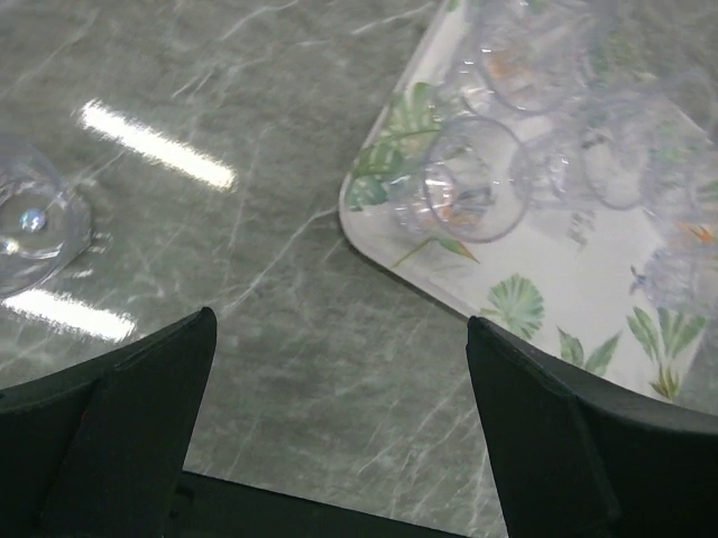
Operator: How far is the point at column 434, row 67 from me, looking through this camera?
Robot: approximately 37.2 cm
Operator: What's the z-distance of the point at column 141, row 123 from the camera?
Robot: approximately 30.3 cm
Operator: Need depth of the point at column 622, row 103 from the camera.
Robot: approximately 44.4 cm
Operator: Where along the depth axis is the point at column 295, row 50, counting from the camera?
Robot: approximately 33.6 cm
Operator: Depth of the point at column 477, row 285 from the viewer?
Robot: approximately 39.9 cm
